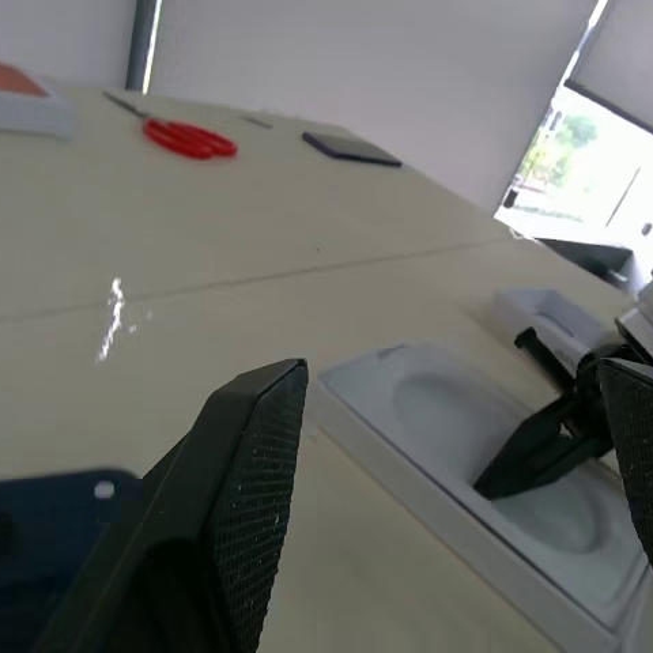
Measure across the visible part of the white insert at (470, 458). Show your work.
True size: about 17.4 cm
Edge pixels: (359, 358), (637, 608)
Size in the image = sqrt((637 - 359)^2 + (608 - 358)^2) = 374 px
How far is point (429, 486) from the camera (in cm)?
23.6
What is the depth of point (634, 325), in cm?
25.3
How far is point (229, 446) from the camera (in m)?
0.07
